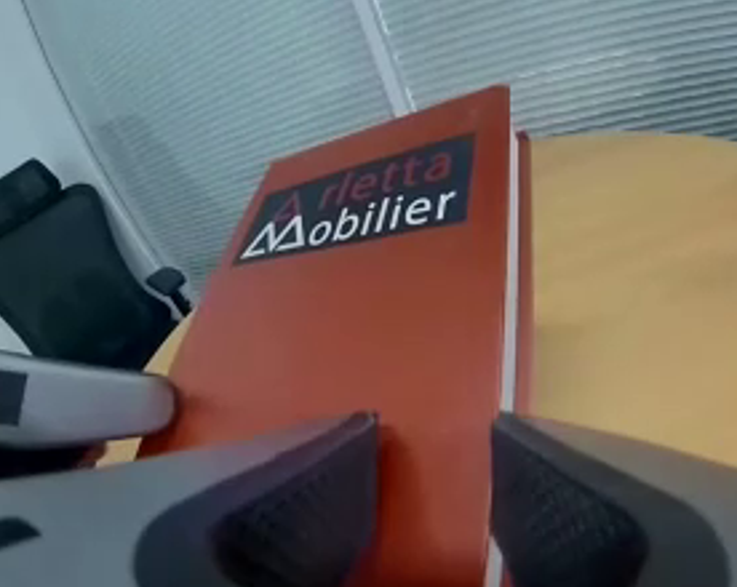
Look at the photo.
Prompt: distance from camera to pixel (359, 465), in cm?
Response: about 10.9 cm

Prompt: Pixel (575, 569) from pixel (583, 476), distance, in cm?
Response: about 2.2 cm

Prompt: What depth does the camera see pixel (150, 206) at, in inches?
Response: about 49.1 in

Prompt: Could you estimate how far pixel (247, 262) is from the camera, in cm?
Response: about 19.3 cm

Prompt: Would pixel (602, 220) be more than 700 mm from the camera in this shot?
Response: no

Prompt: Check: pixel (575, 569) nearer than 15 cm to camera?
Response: yes

